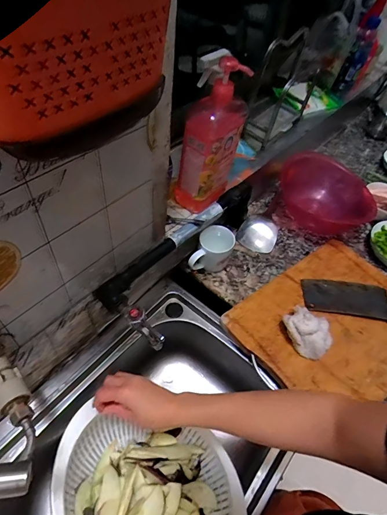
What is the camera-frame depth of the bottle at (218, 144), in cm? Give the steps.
Opposite edges: (234, 56), (188, 210)
Actual size across the line of sight ~ 30.1 cm
Apparent size = sqrt((234 - 188)**2 + (210 - 56)**2) = 161 px
Focal length ~ 330 px
Depth = focal length * actual size / apparent size = 330 * 30.1 / 161 = 61.7 cm
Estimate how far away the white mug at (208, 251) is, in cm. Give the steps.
Opposite edges: (224, 226), (204, 270)
Actual size across the line of sight ~ 10.7 cm
Apparent size = sqrt((224 - 204)**2 + (270 - 226)**2) = 48 px
Depth = focal length * actual size / apparent size = 330 * 10.7 / 48 = 73.6 cm
